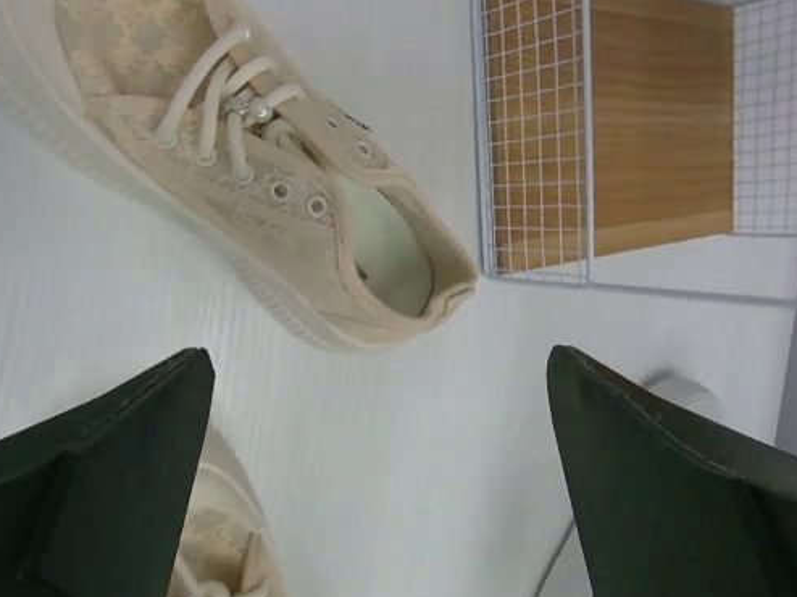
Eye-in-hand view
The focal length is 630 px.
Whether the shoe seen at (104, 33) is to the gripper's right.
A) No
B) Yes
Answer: A
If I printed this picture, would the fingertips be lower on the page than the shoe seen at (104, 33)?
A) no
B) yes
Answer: B
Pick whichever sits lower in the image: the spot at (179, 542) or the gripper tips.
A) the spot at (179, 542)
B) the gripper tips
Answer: A
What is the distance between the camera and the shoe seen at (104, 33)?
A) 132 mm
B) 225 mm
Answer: B
